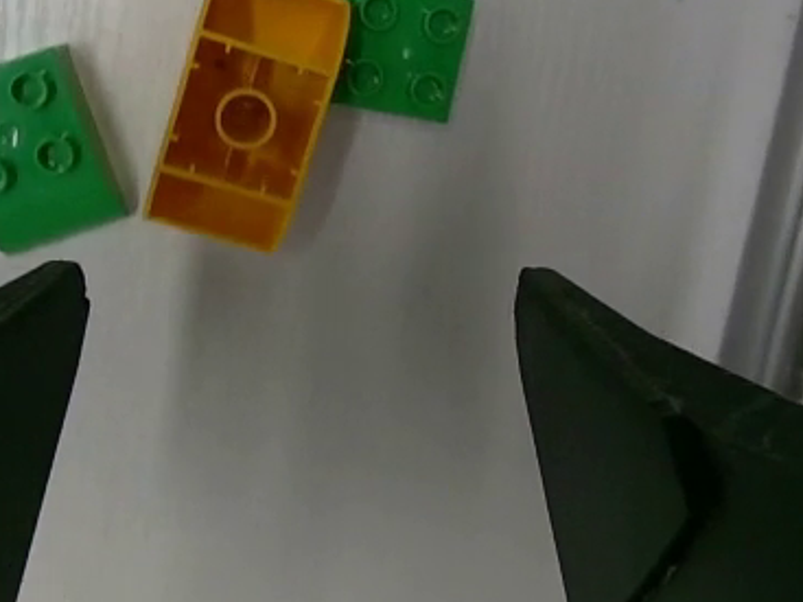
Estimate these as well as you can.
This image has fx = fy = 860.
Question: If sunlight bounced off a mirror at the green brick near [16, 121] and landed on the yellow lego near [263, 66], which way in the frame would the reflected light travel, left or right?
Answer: right

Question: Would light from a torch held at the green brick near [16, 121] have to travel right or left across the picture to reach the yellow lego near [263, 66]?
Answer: right

